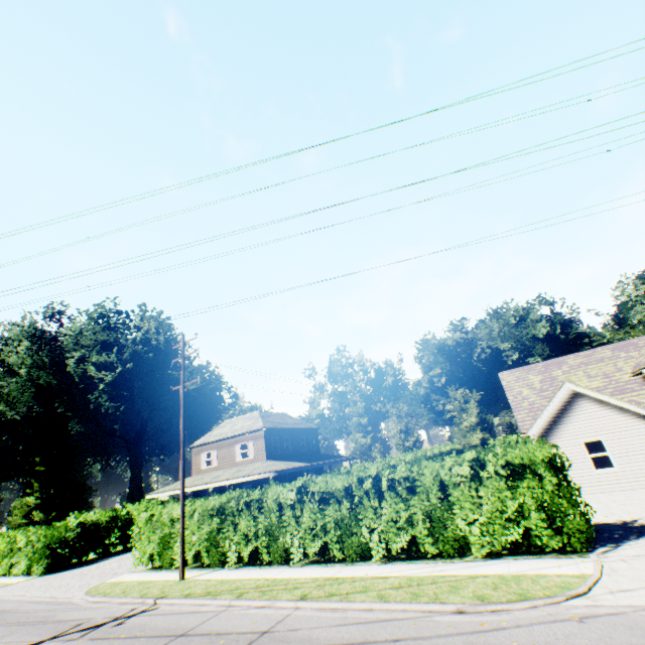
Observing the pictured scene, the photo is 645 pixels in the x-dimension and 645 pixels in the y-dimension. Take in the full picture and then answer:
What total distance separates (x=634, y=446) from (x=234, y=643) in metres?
20.1

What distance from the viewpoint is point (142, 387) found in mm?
56031

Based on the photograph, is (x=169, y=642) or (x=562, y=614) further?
(x=169, y=642)

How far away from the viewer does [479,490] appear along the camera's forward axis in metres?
11.2

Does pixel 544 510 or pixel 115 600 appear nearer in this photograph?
pixel 544 510

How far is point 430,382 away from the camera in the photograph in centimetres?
5509

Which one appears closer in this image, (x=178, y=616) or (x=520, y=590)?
(x=520, y=590)

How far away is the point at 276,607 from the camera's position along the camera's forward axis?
9.97m

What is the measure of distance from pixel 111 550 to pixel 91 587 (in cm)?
1286

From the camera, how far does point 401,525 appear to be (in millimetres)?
11953

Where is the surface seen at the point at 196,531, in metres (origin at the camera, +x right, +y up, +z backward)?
(-6.54, -10.81, -16.67)

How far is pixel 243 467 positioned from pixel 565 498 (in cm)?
2711

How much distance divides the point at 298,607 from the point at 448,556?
18.2 feet

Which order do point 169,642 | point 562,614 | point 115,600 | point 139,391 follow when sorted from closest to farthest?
point 562,614 → point 169,642 → point 115,600 → point 139,391

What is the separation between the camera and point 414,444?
49.5 meters

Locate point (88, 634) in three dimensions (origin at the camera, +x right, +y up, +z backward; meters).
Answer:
(-7.64, -10.17, -10.52)

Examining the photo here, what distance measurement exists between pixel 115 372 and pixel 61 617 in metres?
44.5

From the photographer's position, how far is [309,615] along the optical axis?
9.00m

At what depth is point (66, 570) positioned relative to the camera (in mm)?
22609

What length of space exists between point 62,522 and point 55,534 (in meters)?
1.81

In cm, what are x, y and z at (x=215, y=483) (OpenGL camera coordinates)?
(-961, -1439, -2888)

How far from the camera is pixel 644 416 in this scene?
16656mm

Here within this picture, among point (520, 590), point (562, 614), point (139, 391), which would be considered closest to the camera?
point (562, 614)
